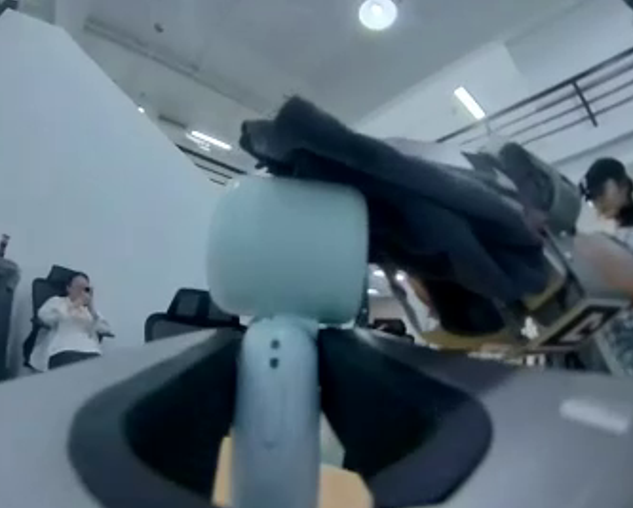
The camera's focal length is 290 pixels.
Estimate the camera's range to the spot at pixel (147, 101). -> approx. 479 cm
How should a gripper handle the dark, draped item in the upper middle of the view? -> Pinch a fold firmly and lift slowly.
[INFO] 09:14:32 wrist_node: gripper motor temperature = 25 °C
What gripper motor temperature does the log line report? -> 25 °C
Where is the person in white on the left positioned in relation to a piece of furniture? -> The person in white on the left is sitting in a black office chair.
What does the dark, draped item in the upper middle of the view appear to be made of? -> Soft woven fabric
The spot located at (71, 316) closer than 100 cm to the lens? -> no
